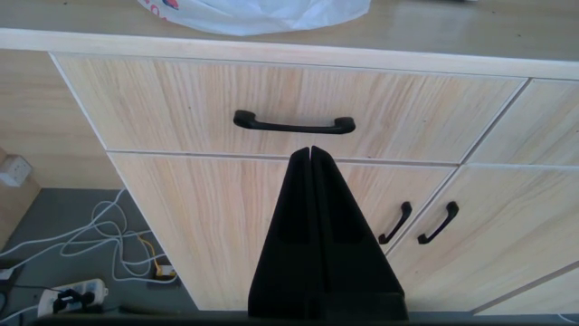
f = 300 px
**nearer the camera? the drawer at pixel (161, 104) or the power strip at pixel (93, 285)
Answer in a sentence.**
Comparing the drawer at pixel (161, 104) with the power strip at pixel (93, 285), the nearer to the camera is the drawer.

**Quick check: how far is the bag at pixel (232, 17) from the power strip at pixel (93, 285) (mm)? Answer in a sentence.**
The segment joining the bag at pixel (232, 17) and the power strip at pixel (93, 285) has a length of 1079 mm.

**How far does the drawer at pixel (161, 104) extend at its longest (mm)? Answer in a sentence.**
From one end to the other, the drawer at pixel (161, 104) is roughly 379 mm.

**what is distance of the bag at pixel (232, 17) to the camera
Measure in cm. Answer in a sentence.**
The bag at pixel (232, 17) is at a depth of 23.0 cm.

